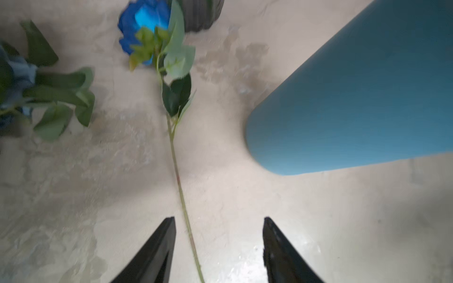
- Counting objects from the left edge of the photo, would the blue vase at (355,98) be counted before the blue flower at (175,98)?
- no
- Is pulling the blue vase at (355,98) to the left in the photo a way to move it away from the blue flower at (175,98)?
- no
